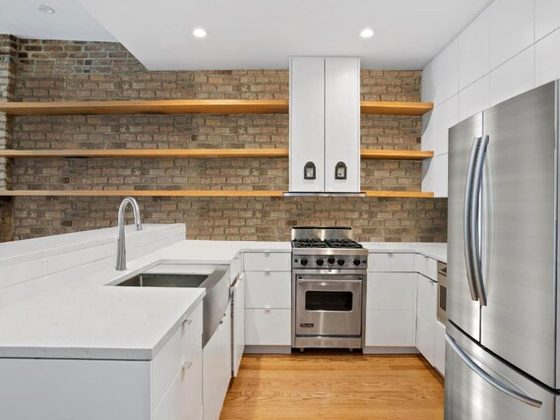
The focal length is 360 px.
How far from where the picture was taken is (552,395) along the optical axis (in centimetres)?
117

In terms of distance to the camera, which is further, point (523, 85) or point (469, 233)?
point (523, 85)

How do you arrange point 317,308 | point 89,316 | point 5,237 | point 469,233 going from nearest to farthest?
point 89,316, point 469,233, point 317,308, point 5,237

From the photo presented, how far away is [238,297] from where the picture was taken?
2.71 meters

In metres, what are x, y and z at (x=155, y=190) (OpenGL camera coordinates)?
(-1.30, 0.21, -3.75)

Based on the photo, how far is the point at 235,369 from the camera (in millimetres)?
2584

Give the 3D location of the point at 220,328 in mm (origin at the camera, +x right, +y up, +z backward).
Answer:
(-327, -655, -1988)

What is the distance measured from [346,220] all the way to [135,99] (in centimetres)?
255

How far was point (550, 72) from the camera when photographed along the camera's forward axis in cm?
180

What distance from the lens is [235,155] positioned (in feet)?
11.7

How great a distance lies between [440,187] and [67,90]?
3897 mm

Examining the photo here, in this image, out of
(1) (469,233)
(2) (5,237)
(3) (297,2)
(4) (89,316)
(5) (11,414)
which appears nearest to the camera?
(5) (11,414)

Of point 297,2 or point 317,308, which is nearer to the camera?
point 297,2

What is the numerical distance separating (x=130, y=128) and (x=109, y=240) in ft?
7.27

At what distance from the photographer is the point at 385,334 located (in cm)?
314

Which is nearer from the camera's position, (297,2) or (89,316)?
(89,316)

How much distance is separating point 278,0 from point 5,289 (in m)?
2.31

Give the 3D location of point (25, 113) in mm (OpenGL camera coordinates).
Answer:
(-2586, 979, -3662)

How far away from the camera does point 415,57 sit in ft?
11.1

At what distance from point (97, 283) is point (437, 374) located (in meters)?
2.58

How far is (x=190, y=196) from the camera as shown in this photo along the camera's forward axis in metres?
3.66

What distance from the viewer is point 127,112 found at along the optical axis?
12.0 ft

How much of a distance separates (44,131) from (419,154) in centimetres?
383
